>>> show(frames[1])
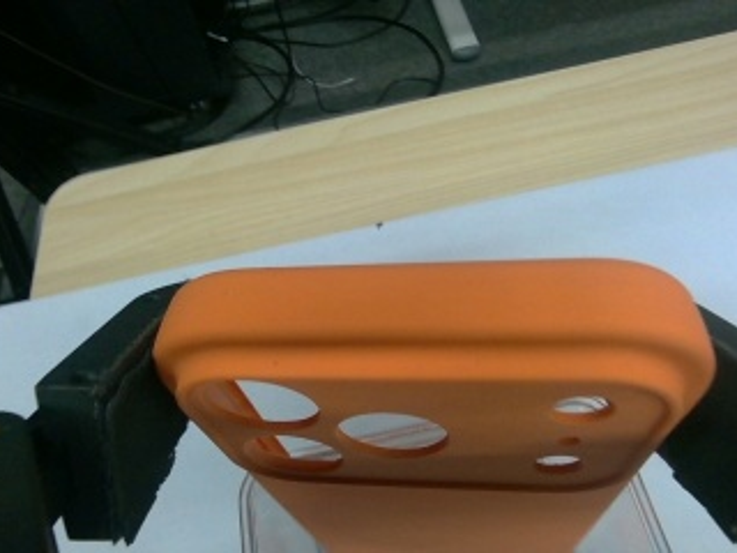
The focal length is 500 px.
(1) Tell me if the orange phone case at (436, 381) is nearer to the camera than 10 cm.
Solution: Yes.
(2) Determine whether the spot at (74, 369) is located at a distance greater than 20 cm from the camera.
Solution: No.
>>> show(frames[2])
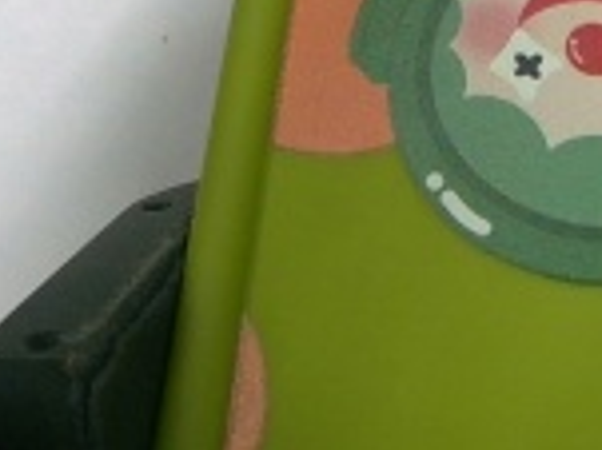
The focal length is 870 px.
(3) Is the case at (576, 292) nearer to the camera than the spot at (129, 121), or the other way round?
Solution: The case at (576, 292).
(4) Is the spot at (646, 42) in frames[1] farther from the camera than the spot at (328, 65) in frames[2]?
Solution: Yes.
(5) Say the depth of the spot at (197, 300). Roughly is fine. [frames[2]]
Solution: 8 cm.
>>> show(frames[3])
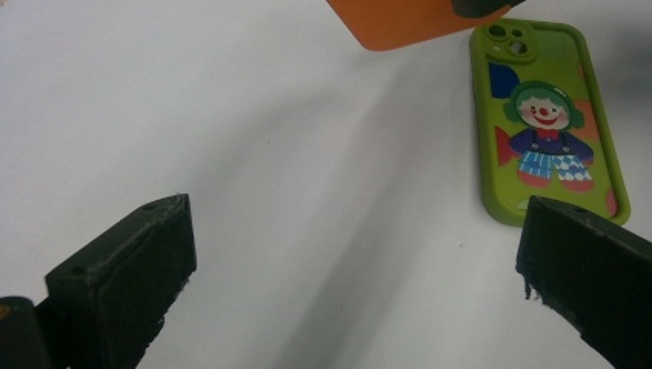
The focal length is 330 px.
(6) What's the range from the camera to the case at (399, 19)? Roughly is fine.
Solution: 16 cm.
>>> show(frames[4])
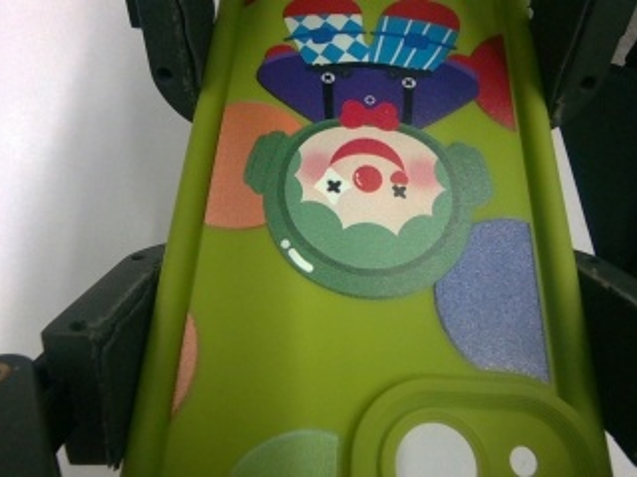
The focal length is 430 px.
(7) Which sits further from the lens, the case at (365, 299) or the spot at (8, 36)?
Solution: The spot at (8, 36).
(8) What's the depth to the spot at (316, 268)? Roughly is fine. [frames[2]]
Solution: 8 cm.
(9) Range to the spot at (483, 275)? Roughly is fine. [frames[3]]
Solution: 18 cm.
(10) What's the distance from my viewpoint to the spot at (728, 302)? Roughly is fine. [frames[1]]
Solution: 22 cm.
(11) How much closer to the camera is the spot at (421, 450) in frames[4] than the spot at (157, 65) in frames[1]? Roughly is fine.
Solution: 110 cm.
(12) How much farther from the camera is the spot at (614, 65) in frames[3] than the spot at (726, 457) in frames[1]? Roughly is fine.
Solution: 16 cm.
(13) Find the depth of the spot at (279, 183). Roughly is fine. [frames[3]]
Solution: 20 cm.
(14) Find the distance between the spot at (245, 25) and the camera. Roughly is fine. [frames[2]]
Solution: 8 cm.
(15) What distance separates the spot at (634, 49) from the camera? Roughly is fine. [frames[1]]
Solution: 123 cm.
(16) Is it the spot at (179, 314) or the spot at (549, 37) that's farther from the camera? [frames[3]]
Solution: The spot at (549, 37).
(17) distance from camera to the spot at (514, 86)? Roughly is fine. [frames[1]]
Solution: 32 cm.
